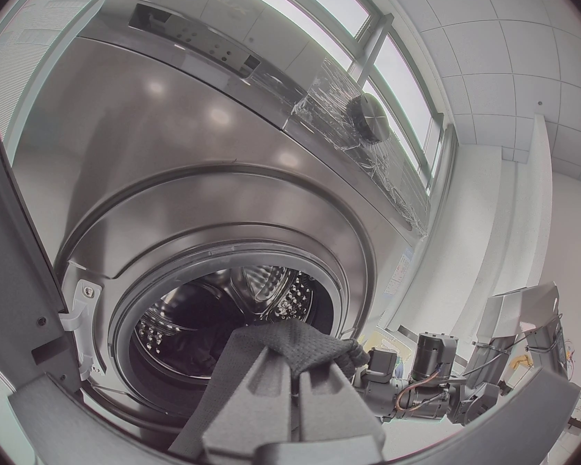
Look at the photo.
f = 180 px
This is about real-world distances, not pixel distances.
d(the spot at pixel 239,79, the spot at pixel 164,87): 5.5 cm.
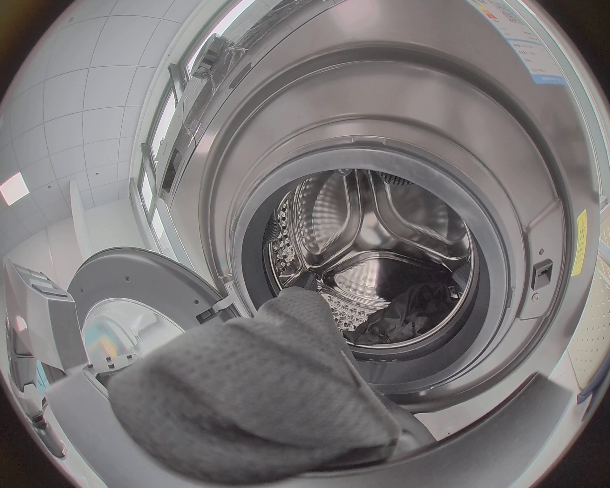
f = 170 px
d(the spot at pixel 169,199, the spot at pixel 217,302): 22.1 cm.
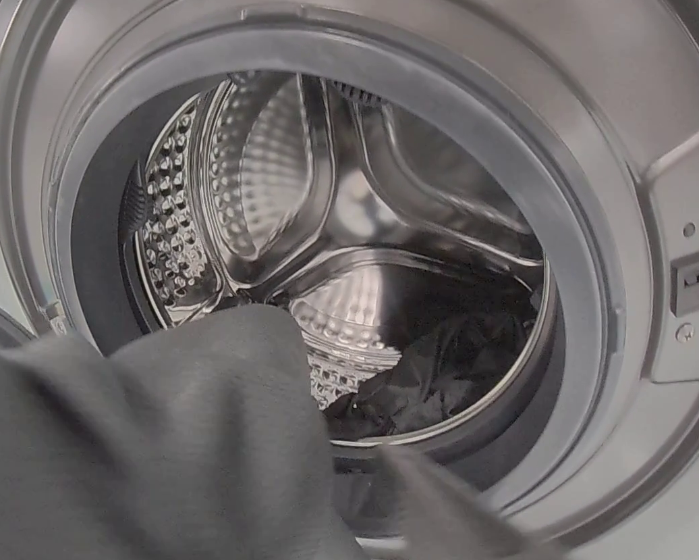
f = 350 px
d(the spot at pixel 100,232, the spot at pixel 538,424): 28.5 cm.
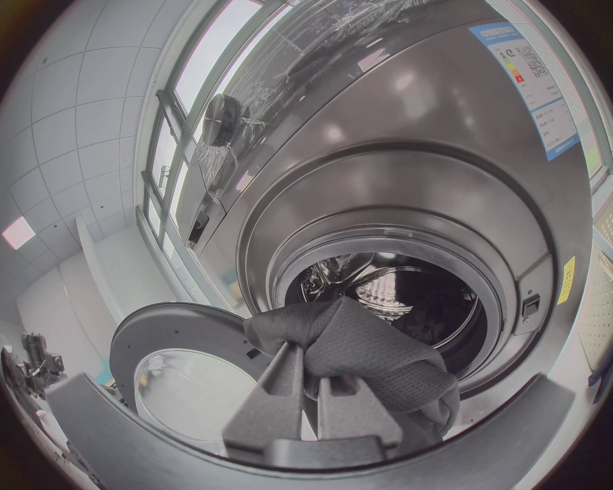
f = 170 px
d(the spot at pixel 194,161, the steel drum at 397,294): 59.1 cm.
